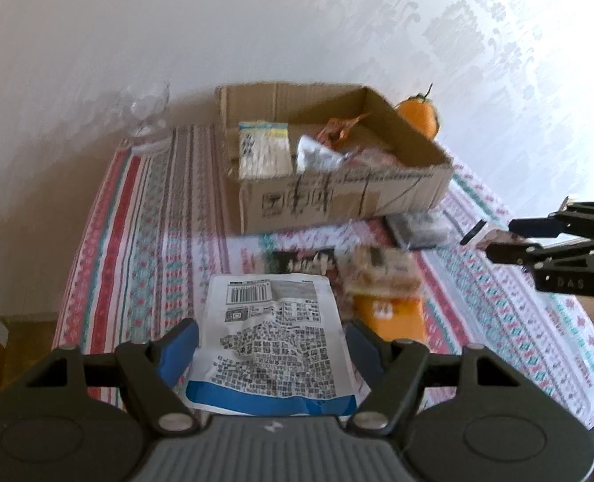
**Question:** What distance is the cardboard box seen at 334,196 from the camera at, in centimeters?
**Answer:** 32.4cm.

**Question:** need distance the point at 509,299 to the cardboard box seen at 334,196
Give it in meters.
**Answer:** 0.219m.

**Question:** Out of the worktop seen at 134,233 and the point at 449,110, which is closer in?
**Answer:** The worktop seen at 134,233.

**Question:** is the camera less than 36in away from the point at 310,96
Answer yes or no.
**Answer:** Yes.

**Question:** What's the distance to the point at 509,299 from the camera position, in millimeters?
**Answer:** 296mm.

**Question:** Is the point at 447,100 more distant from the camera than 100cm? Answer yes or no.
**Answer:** No.

